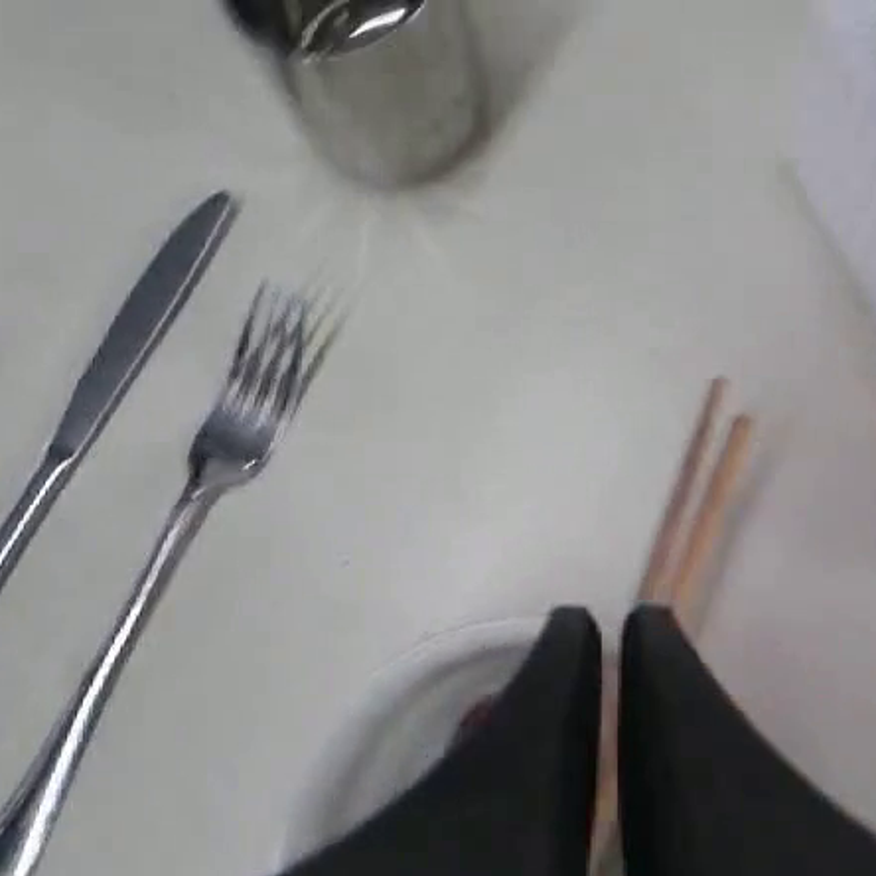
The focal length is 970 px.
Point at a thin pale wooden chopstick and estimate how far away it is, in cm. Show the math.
Location: (654, 590)
Edges: (653, 600), (712, 379)
Apparent span = √((712 − 653)² + (600 − 379)²) = 229 px
Real span ≈ 7.6 cm
Depth = focal length × real span / apparent span = 970 × 7.6 / 229 = 32.2 cm
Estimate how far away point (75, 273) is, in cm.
34.6
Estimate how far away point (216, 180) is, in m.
0.351
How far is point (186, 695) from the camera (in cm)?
31.5
